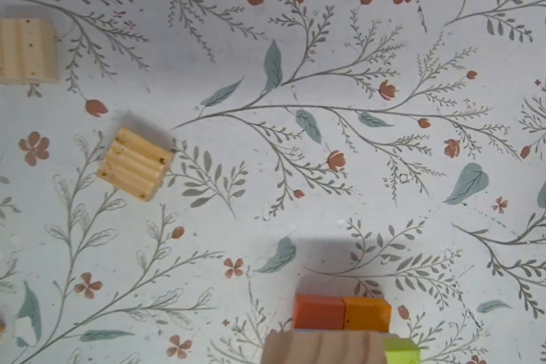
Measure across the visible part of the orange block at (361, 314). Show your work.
Actual size ≈ 2.8 cm
Opposite edges: (345, 313), (390, 316)
Size in the image = √((390 - 345)² + (316 - 313)²) = 45 px
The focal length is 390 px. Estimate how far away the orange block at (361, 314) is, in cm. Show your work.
Distance = focal length · actual size / size in the image = 390 · 2.8 / 45 = 24.3 cm
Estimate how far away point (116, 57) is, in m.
0.228
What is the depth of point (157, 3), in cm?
23.1
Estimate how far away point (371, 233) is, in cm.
25.1
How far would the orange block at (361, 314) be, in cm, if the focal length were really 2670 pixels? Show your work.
Distance = focal length · actual size / size in the image = 2670 · 2.8 / 45 = 166.1 cm
